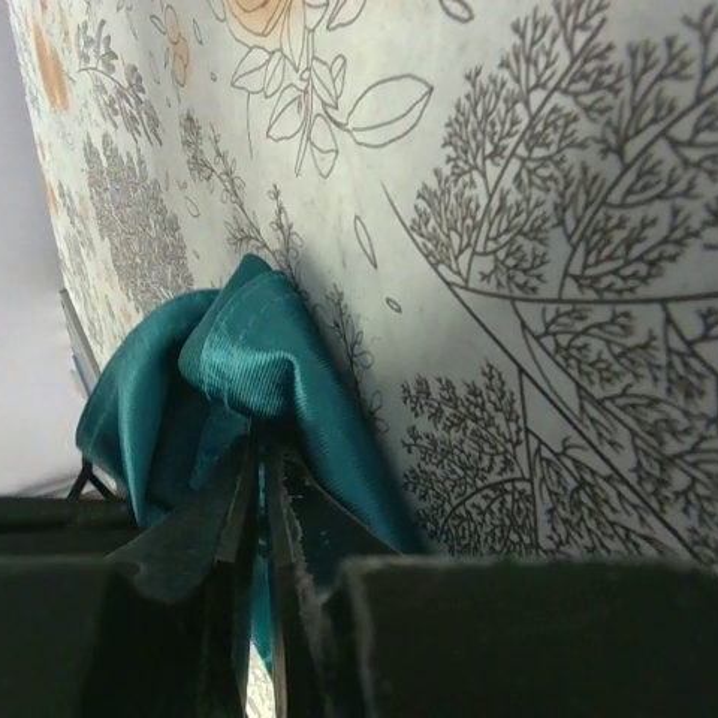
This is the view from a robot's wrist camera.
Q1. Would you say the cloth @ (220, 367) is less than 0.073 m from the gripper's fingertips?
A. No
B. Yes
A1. B

